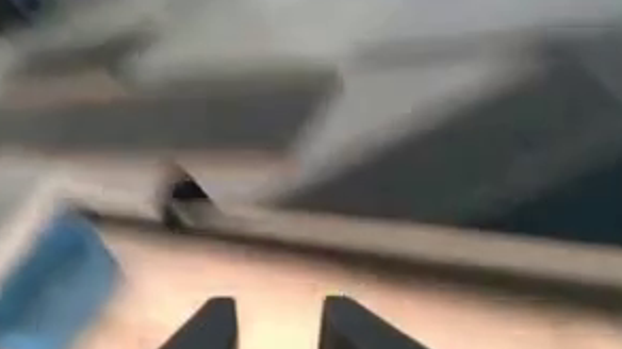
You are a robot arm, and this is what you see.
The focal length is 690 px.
1. From the camera, how far is the point at <620, 5>?
2.18 m
2. How far does the point at <435, 90> lie from the point of view of this shot?
2.31 m
3. how far is it the point at <620, 5> to the point at <118, 126>
2.11 m
4. How far from the camera would you say the point at <79, 279> is?
0.68 m
5. Which is closest to the camera between the point at <118, 126> and the point at <301, 67>?
the point at <301, 67>
6. For this image, determine the depth of the point at <228, 98>.
2.89 m
